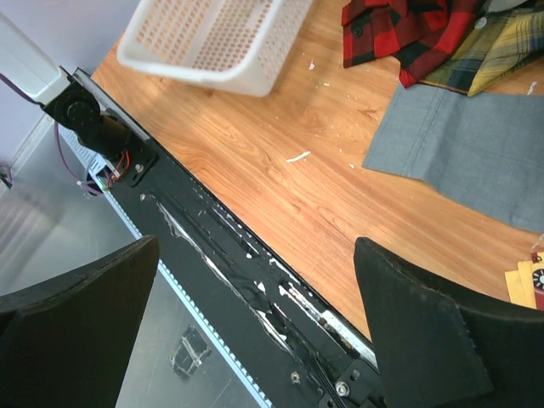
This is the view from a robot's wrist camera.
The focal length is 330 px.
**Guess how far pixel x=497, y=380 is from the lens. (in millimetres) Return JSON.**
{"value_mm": 61}

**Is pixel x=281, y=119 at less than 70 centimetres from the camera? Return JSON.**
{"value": true}

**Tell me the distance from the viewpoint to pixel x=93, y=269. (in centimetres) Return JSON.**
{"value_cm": 10.2}

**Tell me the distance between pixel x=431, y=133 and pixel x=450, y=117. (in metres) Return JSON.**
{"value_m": 0.025}

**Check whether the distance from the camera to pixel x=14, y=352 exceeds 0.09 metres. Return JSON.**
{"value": false}

